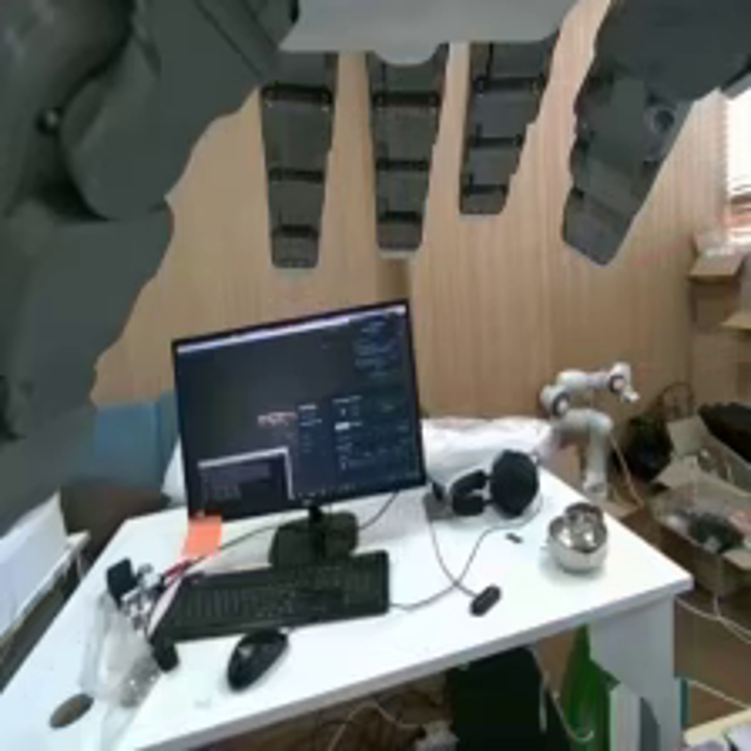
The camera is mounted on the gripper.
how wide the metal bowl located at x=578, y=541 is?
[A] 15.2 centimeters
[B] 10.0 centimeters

B

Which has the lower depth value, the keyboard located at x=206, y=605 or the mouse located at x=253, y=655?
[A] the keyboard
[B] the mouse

B

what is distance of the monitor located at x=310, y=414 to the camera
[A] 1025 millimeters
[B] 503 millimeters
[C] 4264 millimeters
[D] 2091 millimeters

A

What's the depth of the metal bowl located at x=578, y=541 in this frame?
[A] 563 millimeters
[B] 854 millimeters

B

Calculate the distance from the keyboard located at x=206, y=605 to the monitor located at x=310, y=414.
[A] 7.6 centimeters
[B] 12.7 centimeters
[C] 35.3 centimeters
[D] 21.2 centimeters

C

